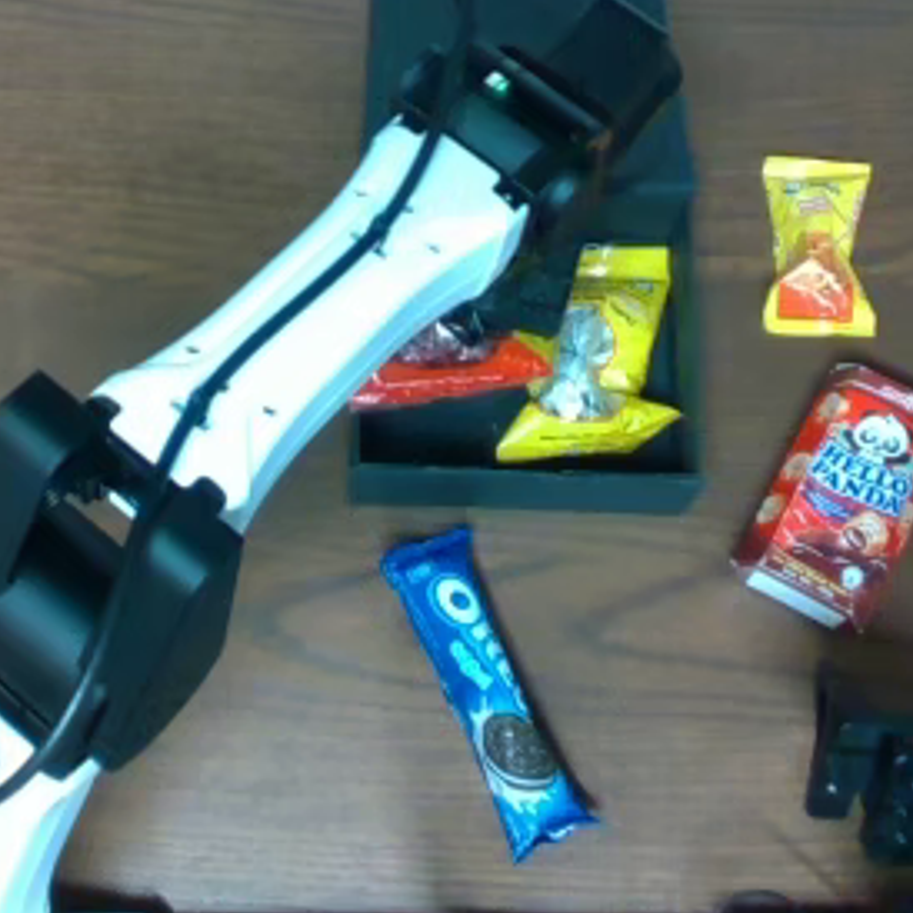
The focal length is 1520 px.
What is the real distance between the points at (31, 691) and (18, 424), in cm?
10.0
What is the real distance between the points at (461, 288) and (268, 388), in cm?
10.4
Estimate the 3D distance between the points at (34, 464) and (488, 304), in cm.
32.3
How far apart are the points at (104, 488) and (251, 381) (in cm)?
6.5
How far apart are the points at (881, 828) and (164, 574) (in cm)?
40.0
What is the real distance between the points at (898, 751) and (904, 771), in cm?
1.0
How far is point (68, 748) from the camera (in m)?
0.53
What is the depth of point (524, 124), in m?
0.58
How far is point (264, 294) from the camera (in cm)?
52.8
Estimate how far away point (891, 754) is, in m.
0.68
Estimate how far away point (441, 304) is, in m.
0.58
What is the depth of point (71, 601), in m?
0.52
